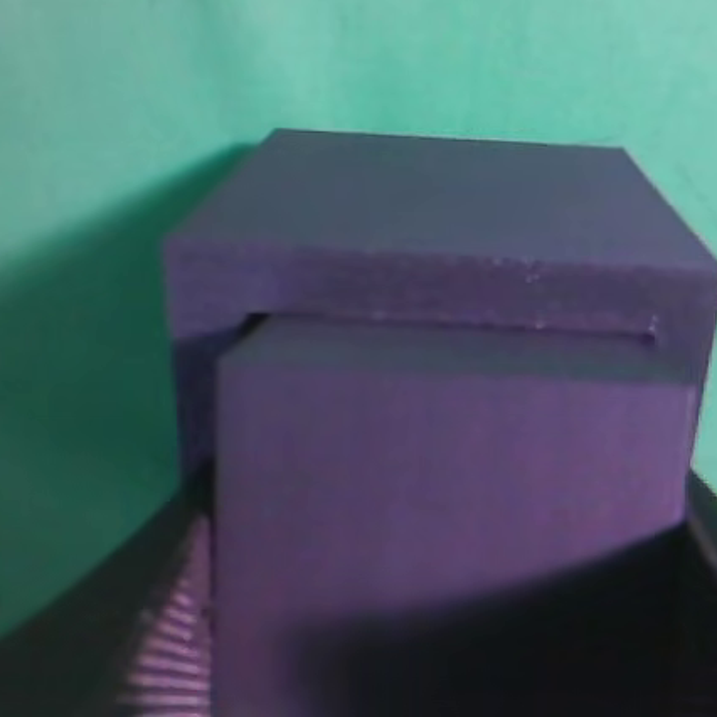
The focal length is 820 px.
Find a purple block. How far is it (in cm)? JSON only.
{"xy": [408, 468], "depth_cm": 9.1}
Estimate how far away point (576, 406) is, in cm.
8.9
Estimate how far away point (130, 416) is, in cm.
22.3
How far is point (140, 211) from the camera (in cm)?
21.2
